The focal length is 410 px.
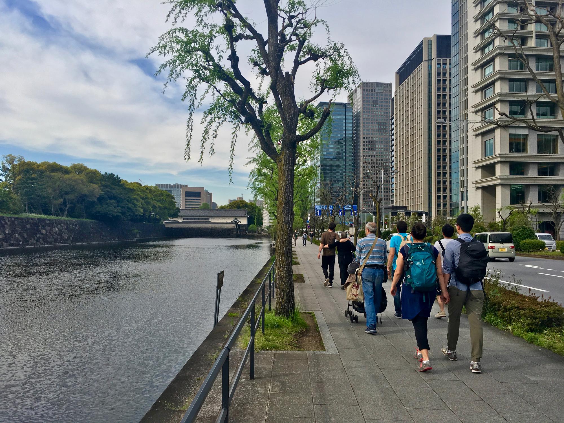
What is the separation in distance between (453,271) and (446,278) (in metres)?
0.12

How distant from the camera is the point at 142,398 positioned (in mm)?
6102

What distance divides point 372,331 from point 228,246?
161ft

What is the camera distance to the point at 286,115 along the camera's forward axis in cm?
796

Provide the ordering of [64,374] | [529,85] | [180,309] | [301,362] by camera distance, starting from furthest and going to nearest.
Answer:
[529,85], [180,309], [64,374], [301,362]

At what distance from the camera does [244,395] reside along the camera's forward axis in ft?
13.9

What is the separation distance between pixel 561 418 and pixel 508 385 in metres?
0.84

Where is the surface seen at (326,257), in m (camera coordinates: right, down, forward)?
(1.40, 1.44, 13.03)

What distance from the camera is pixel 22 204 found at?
54.4 m

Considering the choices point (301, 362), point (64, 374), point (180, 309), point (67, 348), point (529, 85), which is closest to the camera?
point (301, 362)

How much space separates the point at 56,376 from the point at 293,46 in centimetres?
777

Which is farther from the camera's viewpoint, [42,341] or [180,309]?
[180,309]

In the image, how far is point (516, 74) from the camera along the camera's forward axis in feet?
159

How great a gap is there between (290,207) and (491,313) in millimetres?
4141

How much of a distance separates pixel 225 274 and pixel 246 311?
17830mm

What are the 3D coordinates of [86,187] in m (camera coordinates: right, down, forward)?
(-29.24, -3.60, 61.47)

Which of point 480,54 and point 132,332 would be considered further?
point 480,54

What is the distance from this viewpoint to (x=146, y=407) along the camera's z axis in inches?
229

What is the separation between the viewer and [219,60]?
8.32m

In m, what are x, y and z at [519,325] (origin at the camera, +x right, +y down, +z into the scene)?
(3.87, 1.86, 6.70)

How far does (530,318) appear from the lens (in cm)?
655

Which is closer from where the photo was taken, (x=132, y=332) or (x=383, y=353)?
(x=383, y=353)

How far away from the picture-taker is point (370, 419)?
3.69 metres
